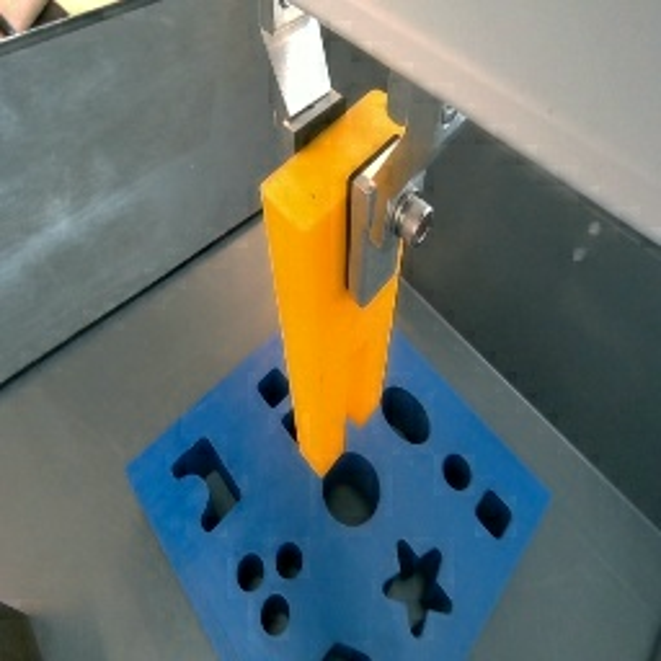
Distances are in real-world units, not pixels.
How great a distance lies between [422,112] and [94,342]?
0.408 meters

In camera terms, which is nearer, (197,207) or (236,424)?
(236,424)

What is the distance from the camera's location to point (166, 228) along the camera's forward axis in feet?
1.470

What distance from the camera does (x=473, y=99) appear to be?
0.071 meters

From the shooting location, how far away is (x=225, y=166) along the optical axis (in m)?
0.481

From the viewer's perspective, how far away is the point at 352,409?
24.3 centimetres

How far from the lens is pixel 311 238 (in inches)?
5.06

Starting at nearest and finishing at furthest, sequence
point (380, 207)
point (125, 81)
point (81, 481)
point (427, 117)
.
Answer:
point (427, 117)
point (380, 207)
point (81, 481)
point (125, 81)

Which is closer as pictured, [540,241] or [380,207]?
[380,207]

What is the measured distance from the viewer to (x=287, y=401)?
1.086 feet

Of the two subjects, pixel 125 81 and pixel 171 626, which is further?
pixel 125 81

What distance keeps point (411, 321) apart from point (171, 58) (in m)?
0.350

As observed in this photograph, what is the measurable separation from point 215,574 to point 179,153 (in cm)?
34.4

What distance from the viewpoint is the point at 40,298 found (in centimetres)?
39.1

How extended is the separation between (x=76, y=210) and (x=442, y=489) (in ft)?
1.312

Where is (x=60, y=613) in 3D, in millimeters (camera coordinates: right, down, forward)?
(-196, 158, 298)

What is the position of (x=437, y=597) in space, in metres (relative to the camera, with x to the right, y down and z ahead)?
(0.079, 0.138, 0.275)

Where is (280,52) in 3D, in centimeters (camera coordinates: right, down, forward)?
(-1.3, -6.3, 12.1)

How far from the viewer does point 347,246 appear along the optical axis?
0.143 m

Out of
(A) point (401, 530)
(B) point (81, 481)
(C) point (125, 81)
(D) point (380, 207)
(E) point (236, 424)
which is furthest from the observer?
(C) point (125, 81)

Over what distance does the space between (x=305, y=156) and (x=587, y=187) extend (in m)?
0.090

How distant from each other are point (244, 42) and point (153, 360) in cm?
31.1

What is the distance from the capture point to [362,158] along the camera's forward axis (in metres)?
0.130
